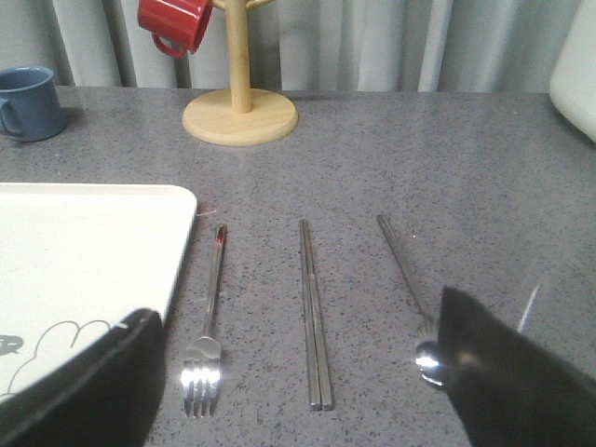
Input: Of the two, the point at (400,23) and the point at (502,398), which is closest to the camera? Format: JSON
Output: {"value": "point at (502,398)"}
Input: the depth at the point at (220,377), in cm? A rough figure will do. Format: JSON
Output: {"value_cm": 30}
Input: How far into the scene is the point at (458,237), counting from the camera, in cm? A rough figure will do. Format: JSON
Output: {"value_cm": 42}
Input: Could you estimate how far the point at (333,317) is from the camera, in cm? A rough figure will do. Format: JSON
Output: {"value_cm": 35}
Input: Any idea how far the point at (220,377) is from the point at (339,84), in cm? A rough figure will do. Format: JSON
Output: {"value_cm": 51}
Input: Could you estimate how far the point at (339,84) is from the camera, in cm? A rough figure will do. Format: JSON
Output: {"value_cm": 70}
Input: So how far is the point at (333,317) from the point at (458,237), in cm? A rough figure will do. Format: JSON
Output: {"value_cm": 15}
